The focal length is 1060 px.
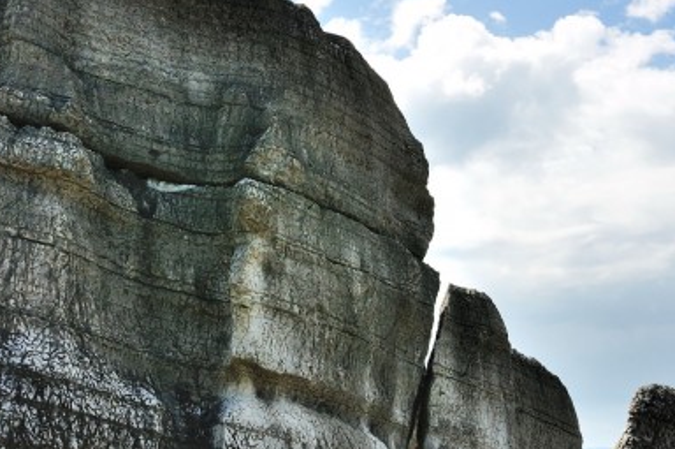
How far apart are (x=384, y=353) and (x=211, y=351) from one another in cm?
332

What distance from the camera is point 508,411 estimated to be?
63.0 ft

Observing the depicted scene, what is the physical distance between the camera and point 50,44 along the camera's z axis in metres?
15.5

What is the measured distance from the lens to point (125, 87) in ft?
52.7

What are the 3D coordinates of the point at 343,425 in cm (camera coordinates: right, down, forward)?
(10, 301, 1601)

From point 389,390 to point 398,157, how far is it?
4.19m

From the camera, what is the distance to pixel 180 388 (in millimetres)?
14706

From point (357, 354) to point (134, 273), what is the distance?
12.2 ft

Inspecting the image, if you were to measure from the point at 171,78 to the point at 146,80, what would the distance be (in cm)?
41

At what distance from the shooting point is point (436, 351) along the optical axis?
1868 cm

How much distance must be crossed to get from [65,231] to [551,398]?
33.3 ft

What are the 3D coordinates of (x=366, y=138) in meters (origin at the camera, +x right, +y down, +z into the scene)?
(0.50, -1.47, 18.09)

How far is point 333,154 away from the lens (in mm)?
17322

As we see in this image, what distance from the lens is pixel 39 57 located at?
15329 millimetres

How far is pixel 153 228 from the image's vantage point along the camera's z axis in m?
15.5

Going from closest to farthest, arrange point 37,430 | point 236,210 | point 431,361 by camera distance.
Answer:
point 37,430, point 236,210, point 431,361

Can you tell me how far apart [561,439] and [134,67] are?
10.4m

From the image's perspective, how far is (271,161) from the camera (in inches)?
628

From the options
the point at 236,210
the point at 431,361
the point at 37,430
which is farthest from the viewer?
the point at 431,361

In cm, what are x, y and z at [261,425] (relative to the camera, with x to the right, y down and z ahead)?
(-104, 274, 1468)

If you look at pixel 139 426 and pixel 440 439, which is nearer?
pixel 139 426

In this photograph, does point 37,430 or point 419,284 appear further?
point 419,284
